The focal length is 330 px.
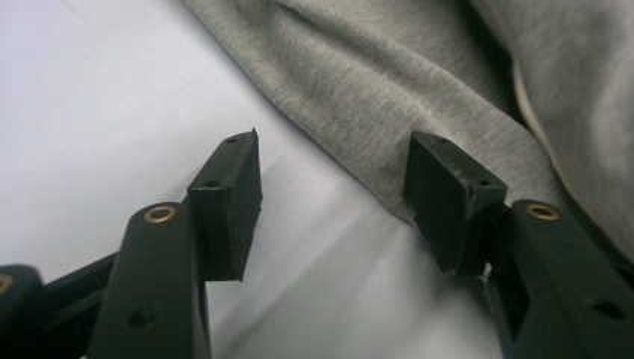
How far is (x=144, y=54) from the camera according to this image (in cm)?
11.9

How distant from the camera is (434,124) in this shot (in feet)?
0.332

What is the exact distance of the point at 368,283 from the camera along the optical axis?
0.100 meters

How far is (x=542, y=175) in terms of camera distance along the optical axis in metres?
0.105

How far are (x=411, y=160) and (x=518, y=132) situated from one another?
41 mm

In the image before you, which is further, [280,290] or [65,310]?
[280,290]

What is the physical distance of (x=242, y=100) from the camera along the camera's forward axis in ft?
0.387

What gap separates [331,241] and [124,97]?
8.6 cm

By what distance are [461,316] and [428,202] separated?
4.2 centimetres

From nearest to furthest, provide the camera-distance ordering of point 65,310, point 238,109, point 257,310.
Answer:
point 65,310
point 257,310
point 238,109

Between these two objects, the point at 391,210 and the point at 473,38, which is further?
the point at 473,38

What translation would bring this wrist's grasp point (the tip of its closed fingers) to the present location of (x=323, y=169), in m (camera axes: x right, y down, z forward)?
(-0.003, 0.001, 0.004)

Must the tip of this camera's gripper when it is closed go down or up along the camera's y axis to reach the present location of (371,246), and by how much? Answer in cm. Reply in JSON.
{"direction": "down", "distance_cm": 2.6}

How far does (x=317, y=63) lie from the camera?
0.105 meters

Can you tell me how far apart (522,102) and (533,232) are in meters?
0.067

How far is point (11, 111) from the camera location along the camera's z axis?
0.103 m

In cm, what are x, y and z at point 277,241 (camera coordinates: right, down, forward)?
(-1.2, 1.9, 10.1)

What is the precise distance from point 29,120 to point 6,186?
0.88 inches

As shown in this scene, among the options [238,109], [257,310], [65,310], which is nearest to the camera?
[65,310]

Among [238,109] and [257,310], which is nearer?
[257,310]

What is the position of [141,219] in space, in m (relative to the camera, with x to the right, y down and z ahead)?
(-0.037, 0.008, 0.068)

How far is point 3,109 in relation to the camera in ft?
0.337

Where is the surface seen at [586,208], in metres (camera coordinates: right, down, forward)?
(0.083, 0.009, 0.099)

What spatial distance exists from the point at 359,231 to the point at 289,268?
26 mm

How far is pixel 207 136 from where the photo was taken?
11.0 cm

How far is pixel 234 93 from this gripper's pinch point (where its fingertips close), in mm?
46

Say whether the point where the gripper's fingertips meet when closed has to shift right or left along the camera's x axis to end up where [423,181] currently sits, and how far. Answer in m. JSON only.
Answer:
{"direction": "right", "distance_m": 0.024}
